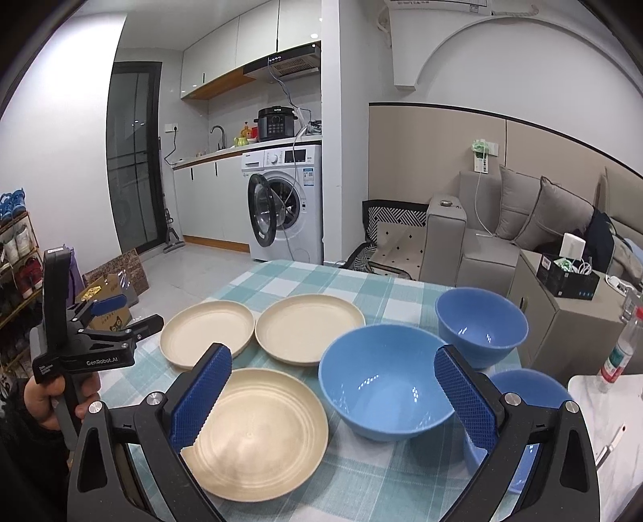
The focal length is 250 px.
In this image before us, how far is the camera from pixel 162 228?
2.15 m

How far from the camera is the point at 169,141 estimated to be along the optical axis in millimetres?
1889

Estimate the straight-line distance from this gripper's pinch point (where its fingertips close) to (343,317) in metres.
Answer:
0.35

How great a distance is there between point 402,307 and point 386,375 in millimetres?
223

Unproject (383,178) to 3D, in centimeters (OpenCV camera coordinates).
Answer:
(38.8, -77.2, 177.0)

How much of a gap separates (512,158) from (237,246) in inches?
92.99

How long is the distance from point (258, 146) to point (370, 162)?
2.800 feet

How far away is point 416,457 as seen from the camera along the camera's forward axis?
225 millimetres

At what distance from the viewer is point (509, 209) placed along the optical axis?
1.18m

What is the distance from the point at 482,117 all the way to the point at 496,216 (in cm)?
73.7

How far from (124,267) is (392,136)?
7.165 ft

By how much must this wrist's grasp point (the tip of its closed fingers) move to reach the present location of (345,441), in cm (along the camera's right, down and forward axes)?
(1.4, 16.5, 12.5)

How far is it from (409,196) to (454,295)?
1529 mm

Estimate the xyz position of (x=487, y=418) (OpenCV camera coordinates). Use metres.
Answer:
(0.052, 0.047, 0.061)

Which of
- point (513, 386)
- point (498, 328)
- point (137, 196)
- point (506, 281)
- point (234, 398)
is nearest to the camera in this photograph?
point (513, 386)

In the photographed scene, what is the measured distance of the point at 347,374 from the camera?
30.2 cm

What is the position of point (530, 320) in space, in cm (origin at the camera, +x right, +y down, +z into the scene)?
(58.6, 12.7, 54.8)

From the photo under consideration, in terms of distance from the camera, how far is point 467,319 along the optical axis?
1.333 feet

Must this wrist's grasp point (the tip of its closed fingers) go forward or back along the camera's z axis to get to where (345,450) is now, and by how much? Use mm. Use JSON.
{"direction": "forward", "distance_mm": 113}

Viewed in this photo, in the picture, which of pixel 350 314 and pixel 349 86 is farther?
pixel 349 86

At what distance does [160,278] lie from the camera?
5.464 ft

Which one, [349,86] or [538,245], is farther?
[349,86]

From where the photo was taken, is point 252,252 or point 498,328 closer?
point 498,328

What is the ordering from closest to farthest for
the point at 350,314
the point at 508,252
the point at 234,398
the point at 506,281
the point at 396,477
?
the point at 396,477 → the point at 234,398 → the point at 350,314 → the point at 506,281 → the point at 508,252

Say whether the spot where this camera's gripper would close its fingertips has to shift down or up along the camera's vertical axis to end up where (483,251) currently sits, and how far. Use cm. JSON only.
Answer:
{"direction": "up", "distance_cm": 17.1}

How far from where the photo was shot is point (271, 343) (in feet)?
1.37

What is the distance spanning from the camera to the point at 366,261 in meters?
1.83
